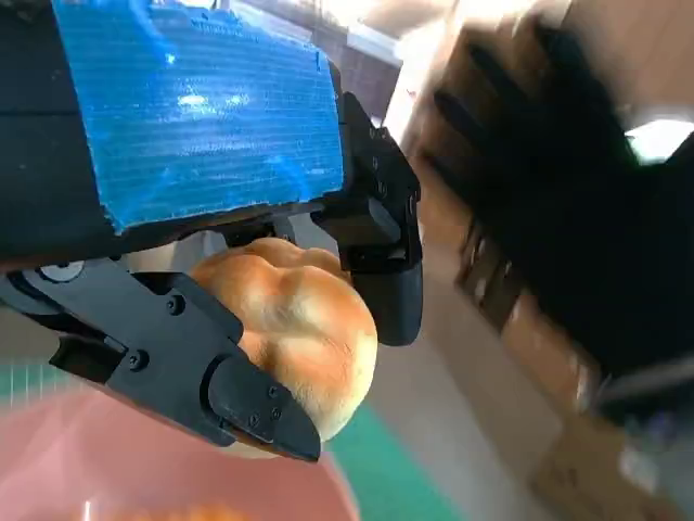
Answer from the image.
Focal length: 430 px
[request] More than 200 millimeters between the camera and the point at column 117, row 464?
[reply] Yes.
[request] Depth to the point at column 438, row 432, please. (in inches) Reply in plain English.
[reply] The distance from the camera to the point at column 438, row 432 is 67.8 inches.
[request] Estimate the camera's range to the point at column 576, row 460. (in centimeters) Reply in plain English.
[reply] From where the picture was taken, the point at column 576, row 460 is about 143.8 centimeters away.
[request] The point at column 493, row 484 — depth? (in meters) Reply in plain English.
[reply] In camera coordinates, the point at column 493, row 484 has a depth of 1.543 meters.
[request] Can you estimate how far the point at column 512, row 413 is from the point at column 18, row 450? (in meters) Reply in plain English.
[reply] Between the point at column 18, row 450 and the point at column 512, row 413, the distance is 2.186 meters.
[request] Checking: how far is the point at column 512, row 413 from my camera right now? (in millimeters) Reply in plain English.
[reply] Seen from the camera, the point at column 512, row 413 lies at a depth of 2060 millimeters.
